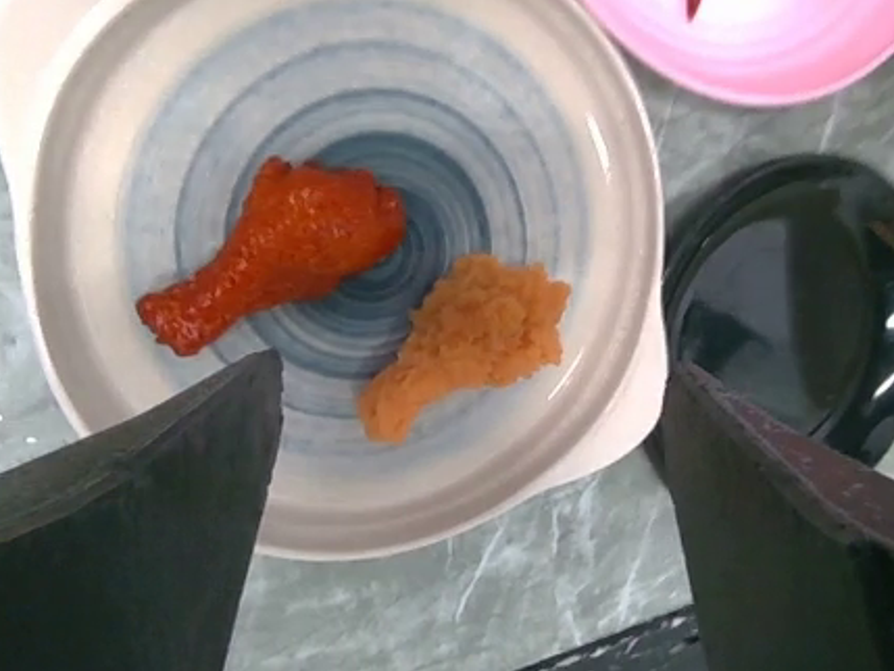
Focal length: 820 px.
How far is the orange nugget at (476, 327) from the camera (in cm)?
24.3
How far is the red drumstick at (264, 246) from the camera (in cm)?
21.2
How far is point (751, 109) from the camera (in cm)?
30.7
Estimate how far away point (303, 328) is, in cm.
24.1
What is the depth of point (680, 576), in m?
0.336
